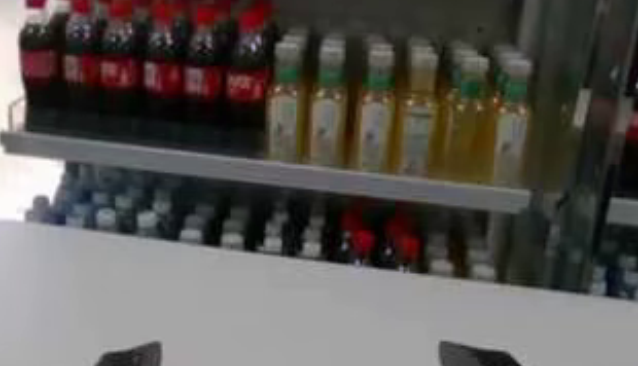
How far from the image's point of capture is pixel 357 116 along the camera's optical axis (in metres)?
1.114

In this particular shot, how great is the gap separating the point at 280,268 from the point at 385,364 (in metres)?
0.151

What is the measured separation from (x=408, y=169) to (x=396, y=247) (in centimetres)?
13.8

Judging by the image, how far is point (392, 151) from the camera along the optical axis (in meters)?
1.128

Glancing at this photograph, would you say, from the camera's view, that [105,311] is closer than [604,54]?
Yes

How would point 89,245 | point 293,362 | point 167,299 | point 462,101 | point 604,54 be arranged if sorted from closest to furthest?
point 293,362, point 167,299, point 89,245, point 604,54, point 462,101

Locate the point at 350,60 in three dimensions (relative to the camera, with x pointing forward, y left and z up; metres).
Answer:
(1.144, -0.051, 0.203)

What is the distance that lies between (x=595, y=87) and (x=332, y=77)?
38.3 centimetres

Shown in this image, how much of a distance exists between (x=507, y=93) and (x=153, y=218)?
62.2 centimetres

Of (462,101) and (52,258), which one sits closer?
(52,258)

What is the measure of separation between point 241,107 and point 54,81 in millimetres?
324

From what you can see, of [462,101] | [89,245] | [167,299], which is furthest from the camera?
[462,101]

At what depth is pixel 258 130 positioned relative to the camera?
113.5 centimetres

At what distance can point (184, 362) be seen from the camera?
434 mm

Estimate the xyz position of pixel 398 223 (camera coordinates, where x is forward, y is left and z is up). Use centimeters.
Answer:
(123.5, -13.9, -7.2)

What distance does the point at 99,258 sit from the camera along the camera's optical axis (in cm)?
56.0

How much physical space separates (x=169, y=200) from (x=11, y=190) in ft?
2.513

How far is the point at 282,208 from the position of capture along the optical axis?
1.318 metres

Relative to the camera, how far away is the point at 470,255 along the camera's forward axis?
1207 millimetres

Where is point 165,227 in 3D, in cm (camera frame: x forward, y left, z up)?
(120.0, 27.6, -7.9)

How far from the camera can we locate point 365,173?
1109 mm

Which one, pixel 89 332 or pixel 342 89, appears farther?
pixel 342 89

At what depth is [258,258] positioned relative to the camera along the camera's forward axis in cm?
59.6
